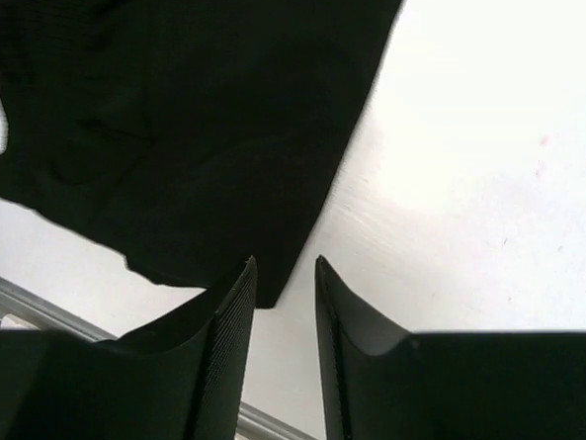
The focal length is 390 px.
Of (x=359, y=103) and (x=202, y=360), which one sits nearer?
(x=202, y=360)

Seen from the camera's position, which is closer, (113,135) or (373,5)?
(373,5)

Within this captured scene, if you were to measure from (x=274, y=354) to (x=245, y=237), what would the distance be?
107 millimetres

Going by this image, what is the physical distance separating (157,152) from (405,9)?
20.1 centimetres

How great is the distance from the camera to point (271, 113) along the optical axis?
262 millimetres

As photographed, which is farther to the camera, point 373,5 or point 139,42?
point 139,42

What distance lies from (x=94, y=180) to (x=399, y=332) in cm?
29.2

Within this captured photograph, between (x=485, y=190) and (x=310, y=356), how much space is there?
0.19 metres

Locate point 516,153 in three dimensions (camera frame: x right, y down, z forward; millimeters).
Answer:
(153, -45, 260)

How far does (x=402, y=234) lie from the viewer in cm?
28.5

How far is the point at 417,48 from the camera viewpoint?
0.844 feet

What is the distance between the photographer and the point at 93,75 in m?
0.29

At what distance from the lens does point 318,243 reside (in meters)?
0.30

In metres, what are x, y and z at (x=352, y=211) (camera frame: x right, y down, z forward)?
(0.044, -0.007, 0.289)

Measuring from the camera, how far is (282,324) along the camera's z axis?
31.9cm

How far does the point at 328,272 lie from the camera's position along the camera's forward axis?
0.13 m

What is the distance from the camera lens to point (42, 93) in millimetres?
288

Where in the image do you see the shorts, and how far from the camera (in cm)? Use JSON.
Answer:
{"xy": [182, 107], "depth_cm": 27.0}
